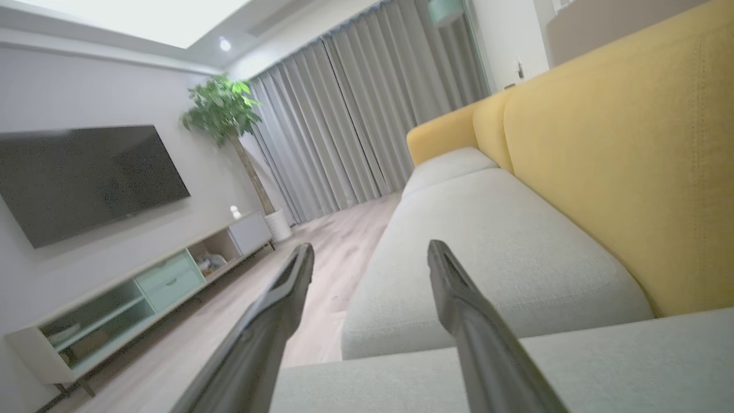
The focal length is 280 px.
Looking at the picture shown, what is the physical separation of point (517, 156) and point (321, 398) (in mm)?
1177

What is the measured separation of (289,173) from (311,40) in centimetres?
164.0

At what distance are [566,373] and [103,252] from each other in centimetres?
269.6

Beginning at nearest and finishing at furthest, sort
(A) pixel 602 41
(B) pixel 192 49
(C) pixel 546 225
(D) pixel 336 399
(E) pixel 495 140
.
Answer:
(D) pixel 336 399, (C) pixel 546 225, (A) pixel 602 41, (E) pixel 495 140, (B) pixel 192 49

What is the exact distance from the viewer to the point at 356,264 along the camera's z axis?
1851mm

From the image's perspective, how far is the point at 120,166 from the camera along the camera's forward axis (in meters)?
2.16

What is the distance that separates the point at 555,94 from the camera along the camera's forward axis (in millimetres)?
675

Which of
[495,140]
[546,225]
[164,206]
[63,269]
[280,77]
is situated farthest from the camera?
[280,77]

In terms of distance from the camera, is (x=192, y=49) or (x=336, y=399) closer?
(x=336, y=399)

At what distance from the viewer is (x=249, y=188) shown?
137.39 inches

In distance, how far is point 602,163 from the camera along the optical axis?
50.0cm

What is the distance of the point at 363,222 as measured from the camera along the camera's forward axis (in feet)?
9.14

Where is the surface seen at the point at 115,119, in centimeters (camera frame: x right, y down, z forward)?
(-211.3, -92.7, 228.9)

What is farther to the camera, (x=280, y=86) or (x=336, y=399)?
(x=280, y=86)

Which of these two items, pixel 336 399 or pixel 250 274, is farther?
pixel 250 274

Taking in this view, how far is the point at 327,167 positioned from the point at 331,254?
1892mm

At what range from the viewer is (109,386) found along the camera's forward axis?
5.067ft

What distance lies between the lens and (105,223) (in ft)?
6.43

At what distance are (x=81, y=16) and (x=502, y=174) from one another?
317.7 cm

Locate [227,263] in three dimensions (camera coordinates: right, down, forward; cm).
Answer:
(-133.5, 31.9, 268.2)

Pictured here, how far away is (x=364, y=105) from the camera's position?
11.214ft

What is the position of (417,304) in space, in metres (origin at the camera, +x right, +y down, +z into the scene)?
(0.098, 0.148, 0.554)

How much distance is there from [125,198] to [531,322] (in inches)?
107.56
